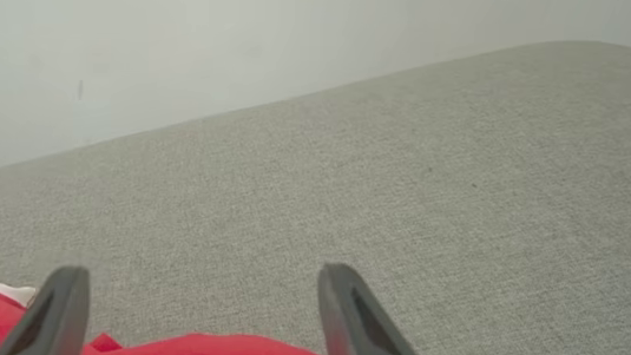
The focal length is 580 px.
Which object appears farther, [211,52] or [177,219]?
[211,52]

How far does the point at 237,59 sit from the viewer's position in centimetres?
58.6

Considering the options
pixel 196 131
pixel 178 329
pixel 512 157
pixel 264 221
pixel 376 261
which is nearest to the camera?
pixel 178 329

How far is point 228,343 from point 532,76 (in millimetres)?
325

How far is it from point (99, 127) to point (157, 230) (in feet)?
1.10

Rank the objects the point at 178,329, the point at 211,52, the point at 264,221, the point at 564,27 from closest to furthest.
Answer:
1. the point at 178,329
2. the point at 264,221
3. the point at 211,52
4. the point at 564,27

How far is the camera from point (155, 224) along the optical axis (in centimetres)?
29.5

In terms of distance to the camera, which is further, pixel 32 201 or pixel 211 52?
pixel 211 52

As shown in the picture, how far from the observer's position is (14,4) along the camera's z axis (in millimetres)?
513

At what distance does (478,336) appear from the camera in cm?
21.7

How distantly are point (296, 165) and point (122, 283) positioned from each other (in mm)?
125

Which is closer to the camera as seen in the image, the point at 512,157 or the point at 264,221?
the point at 264,221

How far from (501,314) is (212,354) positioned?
0.11 m

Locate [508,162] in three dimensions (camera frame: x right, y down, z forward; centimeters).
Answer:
(9.8, -0.7, 31.7)

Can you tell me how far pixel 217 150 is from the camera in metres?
0.37

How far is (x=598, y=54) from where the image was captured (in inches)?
18.74

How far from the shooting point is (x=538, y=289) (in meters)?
0.23

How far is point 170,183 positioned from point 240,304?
12.3 centimetres

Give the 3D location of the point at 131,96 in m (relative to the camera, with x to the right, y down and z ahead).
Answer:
(-0.186, -0.084, 0.577)

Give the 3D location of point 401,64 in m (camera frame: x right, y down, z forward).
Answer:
(0.087, -0.116, 0.629)

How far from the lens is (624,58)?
0.46m

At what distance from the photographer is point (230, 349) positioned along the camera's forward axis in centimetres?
17.5

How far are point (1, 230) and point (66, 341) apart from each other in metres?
0.26
